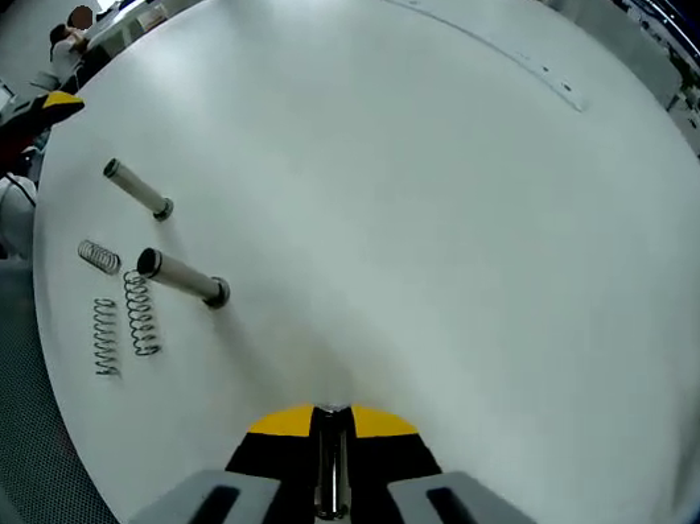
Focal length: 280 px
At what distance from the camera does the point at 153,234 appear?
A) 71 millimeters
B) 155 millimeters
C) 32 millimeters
B

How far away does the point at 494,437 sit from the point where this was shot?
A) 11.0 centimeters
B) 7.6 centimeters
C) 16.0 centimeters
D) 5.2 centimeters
A

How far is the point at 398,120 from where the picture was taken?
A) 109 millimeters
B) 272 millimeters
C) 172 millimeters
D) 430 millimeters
C

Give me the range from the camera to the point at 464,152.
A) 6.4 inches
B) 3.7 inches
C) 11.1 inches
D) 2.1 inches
A

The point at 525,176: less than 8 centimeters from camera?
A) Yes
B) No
B

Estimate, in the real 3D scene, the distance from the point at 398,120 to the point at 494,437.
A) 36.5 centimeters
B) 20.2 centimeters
B

